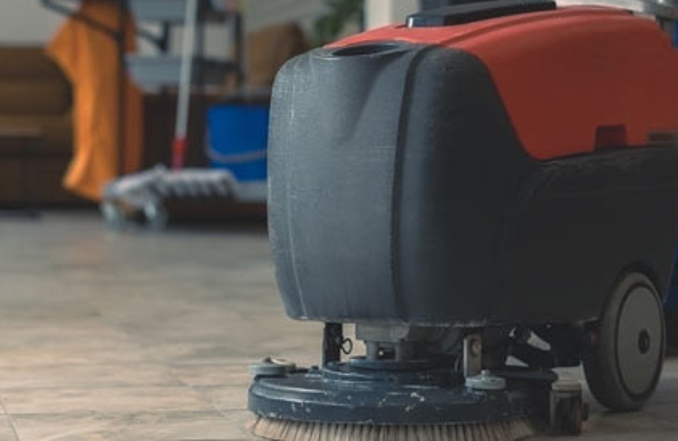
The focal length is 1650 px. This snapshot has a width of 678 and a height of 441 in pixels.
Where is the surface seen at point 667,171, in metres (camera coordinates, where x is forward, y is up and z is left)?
(1.95, 0.06, -0.38)

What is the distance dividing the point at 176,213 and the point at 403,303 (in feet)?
15.5

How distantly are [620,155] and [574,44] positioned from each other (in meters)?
0.15

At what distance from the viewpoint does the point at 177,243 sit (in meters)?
5.25

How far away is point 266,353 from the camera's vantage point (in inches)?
102

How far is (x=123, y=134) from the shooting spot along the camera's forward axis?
6.51 metres

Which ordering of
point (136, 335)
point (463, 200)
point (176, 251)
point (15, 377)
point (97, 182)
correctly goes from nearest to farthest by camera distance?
1. point (463, 200)
2. point (15, 377)
3. point (136, 335)
4. point (176, 251)
5. point (97, 182)

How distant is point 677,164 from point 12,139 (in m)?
6.24

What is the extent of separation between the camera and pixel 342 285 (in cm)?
177

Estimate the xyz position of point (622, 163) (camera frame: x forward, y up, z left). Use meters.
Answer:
(1.86, 0.06, -0.31)

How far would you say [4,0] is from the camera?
9.52 m

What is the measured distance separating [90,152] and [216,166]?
0.82 m

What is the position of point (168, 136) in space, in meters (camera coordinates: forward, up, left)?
(7.20, 0.37, 0.74)

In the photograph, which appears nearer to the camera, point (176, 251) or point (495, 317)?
point (495, 317)

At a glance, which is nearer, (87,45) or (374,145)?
(374,145)

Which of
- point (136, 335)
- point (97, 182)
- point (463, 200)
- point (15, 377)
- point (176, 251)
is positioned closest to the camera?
point (463, 200)

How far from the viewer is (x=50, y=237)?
18.5 ft

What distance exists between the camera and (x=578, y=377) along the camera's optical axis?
89.0 inches

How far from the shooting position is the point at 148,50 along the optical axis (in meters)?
9.87

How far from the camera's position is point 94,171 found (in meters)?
6.46

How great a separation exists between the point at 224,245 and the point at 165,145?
6.91 feet

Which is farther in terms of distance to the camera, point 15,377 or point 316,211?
point 15,377

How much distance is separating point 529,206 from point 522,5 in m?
0.25
